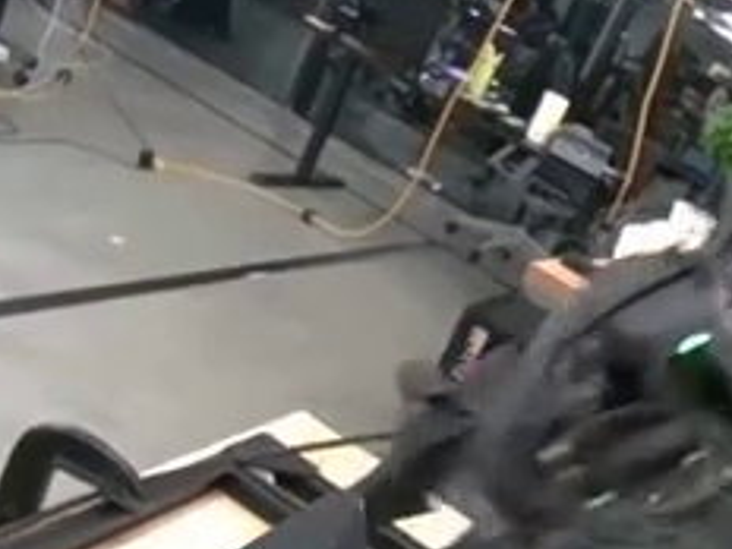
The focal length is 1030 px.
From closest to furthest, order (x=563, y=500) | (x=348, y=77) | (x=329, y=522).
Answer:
(x=329, y=522) < (x=563, y=500) < (x=348, y=77)

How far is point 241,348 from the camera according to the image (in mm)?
3391

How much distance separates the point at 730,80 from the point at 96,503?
4.17m

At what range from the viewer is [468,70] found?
187.67 inches

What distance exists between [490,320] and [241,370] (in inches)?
31.10

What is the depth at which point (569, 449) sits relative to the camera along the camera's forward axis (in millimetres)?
462

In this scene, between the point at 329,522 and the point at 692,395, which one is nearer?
the point at 329,522

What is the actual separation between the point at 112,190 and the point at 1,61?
3.257 ft

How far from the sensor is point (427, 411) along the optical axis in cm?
54.9

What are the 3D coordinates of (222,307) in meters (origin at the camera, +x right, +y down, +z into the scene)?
(-0.481, 0.121, 3.636)

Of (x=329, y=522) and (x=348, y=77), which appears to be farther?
(x=348, y=77)

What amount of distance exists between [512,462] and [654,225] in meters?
2.39

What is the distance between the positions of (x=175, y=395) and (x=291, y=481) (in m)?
2.13

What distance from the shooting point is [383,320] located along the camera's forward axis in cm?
421.2

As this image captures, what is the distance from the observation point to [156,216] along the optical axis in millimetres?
4205

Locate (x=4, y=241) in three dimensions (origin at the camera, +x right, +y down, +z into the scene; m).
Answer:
(-1.123, -0.095, 3.417)

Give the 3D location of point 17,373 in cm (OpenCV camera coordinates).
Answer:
(-87.3, 25.9, 271.9)

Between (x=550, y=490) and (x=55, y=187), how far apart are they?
12.491 ft

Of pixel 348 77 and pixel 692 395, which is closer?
pixel 692 395

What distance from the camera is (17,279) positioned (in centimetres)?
321.8

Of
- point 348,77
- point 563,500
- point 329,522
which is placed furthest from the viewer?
point 348,77

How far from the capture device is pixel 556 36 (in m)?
4.59

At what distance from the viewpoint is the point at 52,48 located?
5540 mm
